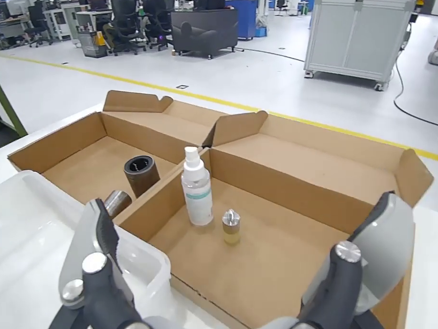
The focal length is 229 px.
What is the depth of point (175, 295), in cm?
29.0
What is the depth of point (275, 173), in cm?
36.5
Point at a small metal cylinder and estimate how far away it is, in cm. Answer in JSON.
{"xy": [117, 202], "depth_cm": 35.4}
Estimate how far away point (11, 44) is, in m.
4.170
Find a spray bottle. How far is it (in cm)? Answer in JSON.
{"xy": [196, 194], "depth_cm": 31.3}
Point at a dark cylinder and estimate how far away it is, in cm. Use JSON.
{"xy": [142, 175], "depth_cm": 36.6}
